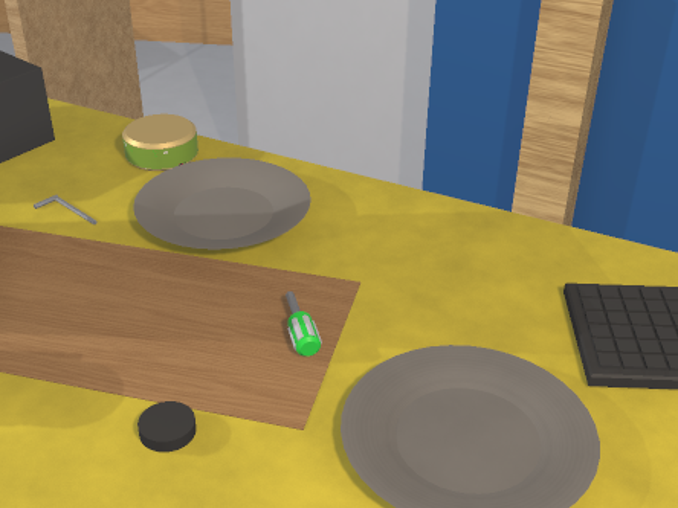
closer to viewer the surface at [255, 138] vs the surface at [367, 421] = surface at [367, 421]
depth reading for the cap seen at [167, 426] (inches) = 27.5
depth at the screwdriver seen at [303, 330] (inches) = 30.7
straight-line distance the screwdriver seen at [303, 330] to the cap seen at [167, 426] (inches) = 5.7
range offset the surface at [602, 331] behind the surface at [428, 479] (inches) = 4.9
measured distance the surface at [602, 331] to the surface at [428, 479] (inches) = 8.9
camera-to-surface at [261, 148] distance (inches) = 103.2
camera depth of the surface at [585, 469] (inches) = 26.2
